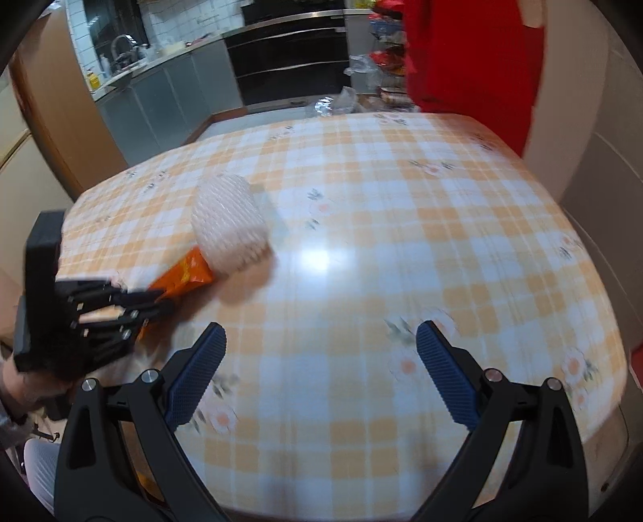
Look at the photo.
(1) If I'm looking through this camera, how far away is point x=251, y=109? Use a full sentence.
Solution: Point x=251, y=109 appears at a camera distance of 1.77 metres.
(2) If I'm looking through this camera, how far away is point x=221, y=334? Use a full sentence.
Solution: Point x=221, y=334 appears at a camera distance of 0.11 metres.
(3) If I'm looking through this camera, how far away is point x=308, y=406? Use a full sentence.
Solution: Point x=308, y=406 appears at a camera distance of 0.16 metres.
